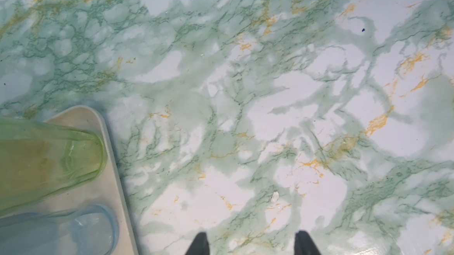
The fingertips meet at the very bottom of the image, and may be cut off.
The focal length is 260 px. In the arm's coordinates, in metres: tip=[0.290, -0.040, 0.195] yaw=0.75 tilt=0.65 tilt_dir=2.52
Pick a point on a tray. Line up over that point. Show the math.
Tray: pixel (119, 212)
Where the gripper would land: (271, 181)
Error right in the picture ~ -0.175 m
Error up in the picture ~ -0.038 m
Picture right, in the arm's axes = (cos(yaw), sin(yaw)) = (cos(0.75), sin(0.75)) = (0.732, 0.682)
Picture up, in the arm's axes = (-sin(yaw), cos(yaw)) = (-0.682, 0.732)
Move = error right * picture right + error up * picture up = -0.175 * (0.732, 0.682) + (-0.038) * (-0.682, 0.732) = (-0.102, -0.147) m
Target = tip + move = (0.290, -0.040) + (-0.102, -0.147) = (0.188, -0.187) m
Length of the move = sqrt((-0.102)**2 + (-0.147)**2) = 0.179 m
Lined up to begin with (within 0.02 m)? 0.179 >= 0.02, so no
